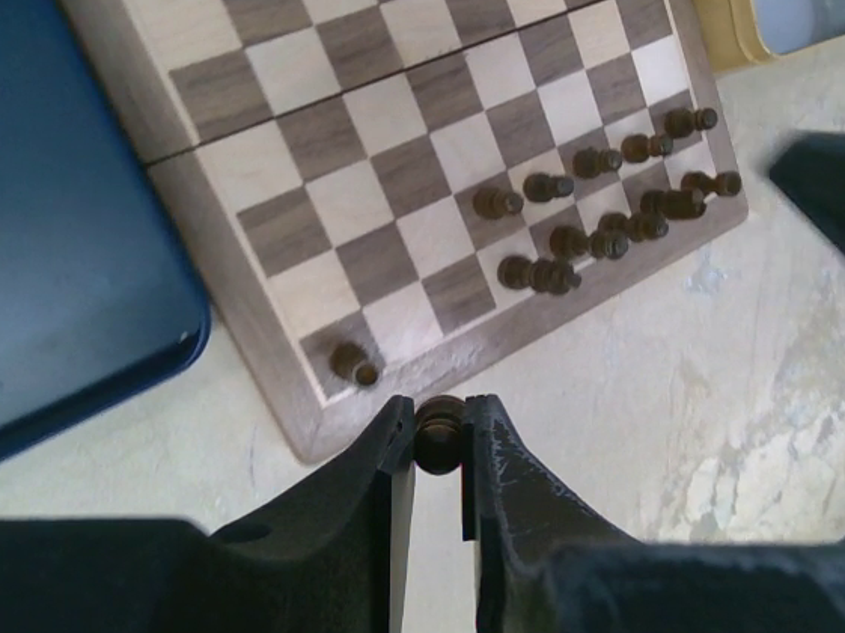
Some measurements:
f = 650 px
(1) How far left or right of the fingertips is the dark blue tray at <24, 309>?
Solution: Left: 6.9 in.
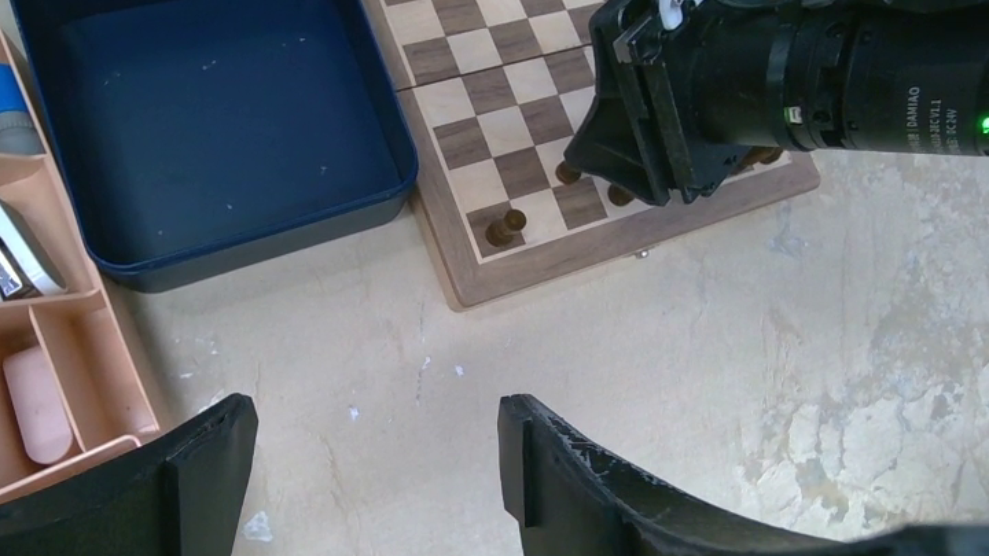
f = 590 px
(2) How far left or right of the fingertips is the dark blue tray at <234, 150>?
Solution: Left: 4.2 in.
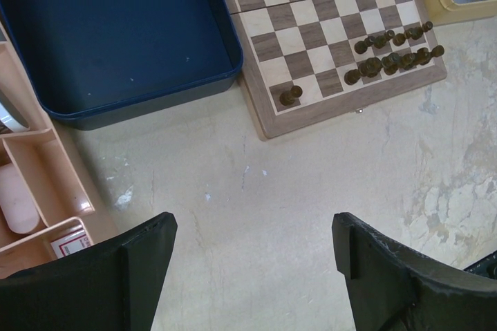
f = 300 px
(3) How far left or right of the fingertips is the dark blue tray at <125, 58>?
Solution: Left: 5.9 in.
